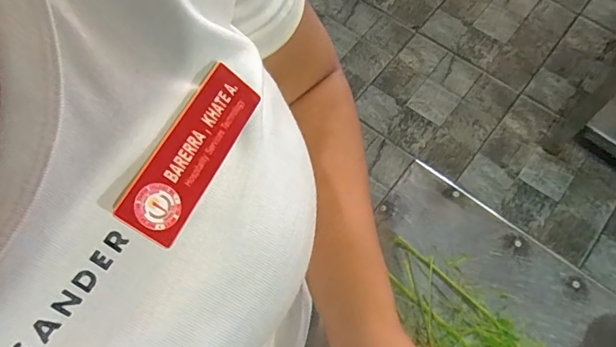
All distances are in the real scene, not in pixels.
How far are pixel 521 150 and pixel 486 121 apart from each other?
146 millimetres

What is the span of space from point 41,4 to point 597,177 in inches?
64.09

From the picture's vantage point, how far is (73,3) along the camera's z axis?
142mm

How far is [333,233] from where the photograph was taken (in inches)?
11.58

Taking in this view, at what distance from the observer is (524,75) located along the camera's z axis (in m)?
1.611

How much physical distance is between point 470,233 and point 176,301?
0.411 m

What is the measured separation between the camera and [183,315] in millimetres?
161

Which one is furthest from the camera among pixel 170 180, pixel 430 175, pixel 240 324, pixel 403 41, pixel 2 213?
pixel 403 41

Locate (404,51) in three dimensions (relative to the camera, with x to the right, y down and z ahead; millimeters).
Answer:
(345, -435, 1635)

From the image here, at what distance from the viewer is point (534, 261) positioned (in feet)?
1.605

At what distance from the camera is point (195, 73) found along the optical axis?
0.169 m

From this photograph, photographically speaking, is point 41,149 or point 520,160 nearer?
point 41,149

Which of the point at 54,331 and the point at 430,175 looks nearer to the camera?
the point at 54,331

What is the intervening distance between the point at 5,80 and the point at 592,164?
1.639 meters

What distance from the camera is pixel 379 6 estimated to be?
170.8cm

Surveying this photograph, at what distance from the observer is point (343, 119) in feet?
1.087

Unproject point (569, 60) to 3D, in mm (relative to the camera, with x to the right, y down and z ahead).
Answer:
(932, -401, 1635)

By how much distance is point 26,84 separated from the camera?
134 mm

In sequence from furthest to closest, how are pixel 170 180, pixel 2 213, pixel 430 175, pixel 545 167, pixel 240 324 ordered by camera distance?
pixel 545 167
pixel 430 175
pixel 240 324
pixel 170 180
pixel 2 213

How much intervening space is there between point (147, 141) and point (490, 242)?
437 millimetres

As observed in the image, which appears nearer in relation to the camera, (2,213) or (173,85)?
(2,213)

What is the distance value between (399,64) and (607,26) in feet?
2.656

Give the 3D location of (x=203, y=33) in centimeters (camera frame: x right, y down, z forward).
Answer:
(-3.8, -5.1, 16.6)
